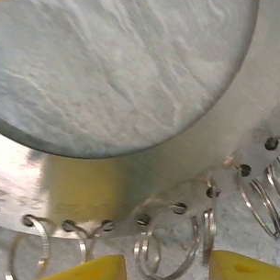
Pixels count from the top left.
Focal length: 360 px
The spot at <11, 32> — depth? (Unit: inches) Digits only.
3.7
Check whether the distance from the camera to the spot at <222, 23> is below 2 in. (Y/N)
N.
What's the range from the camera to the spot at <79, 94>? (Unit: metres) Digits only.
0.099
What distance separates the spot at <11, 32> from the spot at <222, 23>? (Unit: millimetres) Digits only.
55
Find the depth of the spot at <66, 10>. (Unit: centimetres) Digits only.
9.2
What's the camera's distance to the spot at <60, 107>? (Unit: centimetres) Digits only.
10.0
